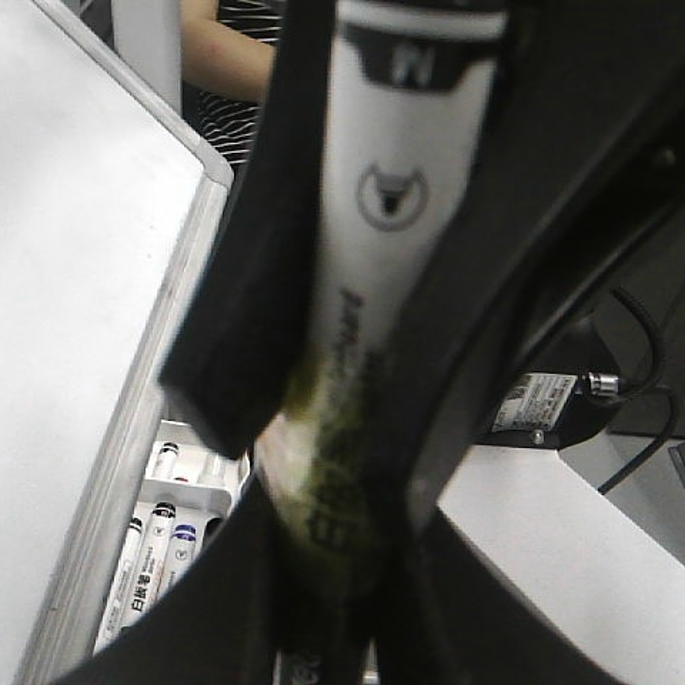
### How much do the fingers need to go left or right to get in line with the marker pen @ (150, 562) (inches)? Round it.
Just about 4 inches left.

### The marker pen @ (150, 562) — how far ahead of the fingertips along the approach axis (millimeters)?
227 millimeters in the pointing direction.

